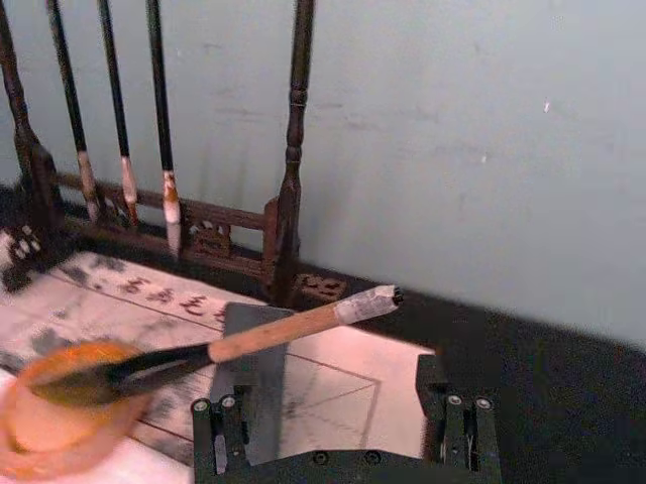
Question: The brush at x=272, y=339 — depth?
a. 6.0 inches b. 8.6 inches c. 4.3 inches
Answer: b. 8.6 inches

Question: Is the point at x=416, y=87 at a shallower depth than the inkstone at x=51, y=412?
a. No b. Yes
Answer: a. No

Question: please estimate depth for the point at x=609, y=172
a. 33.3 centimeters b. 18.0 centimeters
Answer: a. 33.3 centimeters

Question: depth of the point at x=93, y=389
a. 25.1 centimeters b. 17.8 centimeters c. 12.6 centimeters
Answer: a. 25.1 centimeters

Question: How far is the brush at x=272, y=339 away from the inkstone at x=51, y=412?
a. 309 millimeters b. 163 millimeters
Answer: b. 163 millimeters

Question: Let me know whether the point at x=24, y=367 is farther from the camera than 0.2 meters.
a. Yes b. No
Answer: a. Yes

